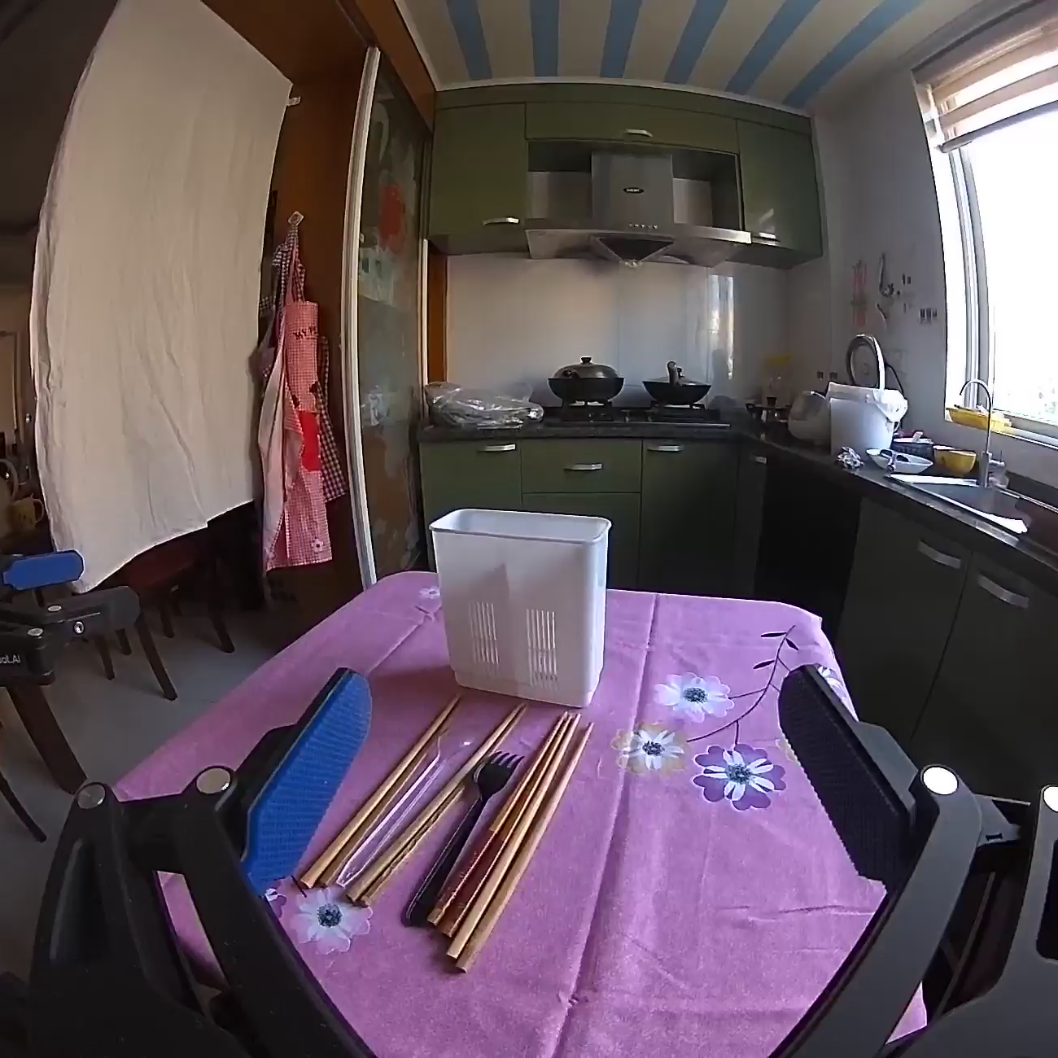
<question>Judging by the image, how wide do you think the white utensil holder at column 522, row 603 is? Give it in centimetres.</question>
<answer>14.2 centimetres</answer>
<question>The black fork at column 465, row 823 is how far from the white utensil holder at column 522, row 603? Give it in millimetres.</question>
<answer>178 millimetres</answer>
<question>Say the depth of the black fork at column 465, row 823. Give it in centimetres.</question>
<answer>29.3 centimetres</answer>
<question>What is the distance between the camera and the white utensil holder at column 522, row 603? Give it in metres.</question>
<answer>0.400 metres</answer>
